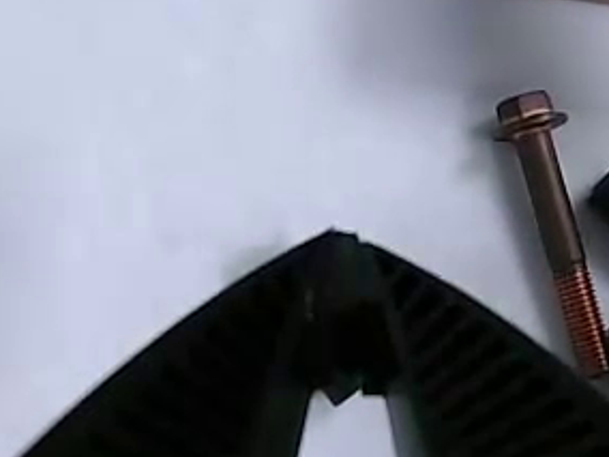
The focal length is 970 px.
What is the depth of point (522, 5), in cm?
27.9
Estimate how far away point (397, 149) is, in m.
0.259
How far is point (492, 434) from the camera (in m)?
0.094
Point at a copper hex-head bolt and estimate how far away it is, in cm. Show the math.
Position in the image: (528, 114)
Endpoints: (525, 93), (567, 331)
Size in the image = √((567 - 525)² + (331 - 93)²) = 242 px
Actual size ≈ 6.2 cm
Depth = focal length × actual size / size in the image = 970 × 6.2 / 242 = 24.9 cm
